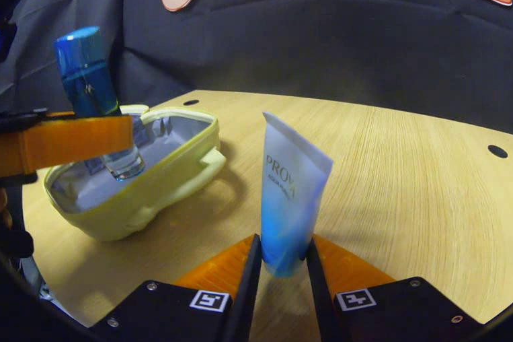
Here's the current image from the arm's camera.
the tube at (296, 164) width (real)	0.030 m
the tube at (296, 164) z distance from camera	0.097 m
